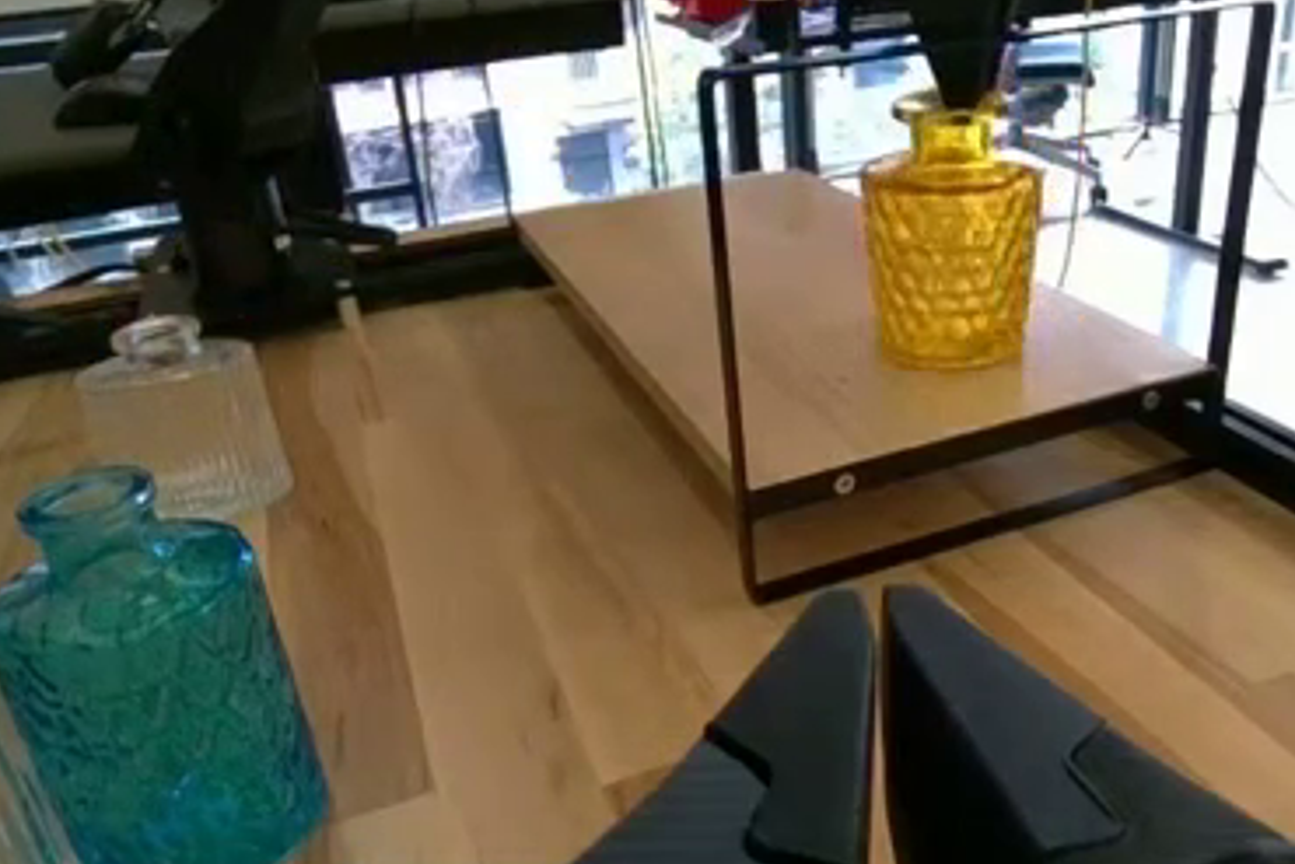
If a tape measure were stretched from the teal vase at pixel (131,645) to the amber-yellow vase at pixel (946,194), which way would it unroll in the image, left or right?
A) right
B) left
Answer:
A)
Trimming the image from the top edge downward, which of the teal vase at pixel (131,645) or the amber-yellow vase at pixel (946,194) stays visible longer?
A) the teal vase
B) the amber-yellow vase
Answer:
A)
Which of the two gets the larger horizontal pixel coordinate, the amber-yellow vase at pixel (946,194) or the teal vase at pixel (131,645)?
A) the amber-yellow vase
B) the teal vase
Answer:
A)
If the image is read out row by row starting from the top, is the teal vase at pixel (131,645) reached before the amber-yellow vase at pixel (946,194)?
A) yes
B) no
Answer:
B)
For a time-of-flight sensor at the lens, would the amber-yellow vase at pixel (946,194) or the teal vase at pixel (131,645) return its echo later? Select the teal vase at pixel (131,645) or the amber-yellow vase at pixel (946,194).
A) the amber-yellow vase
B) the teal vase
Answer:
A)
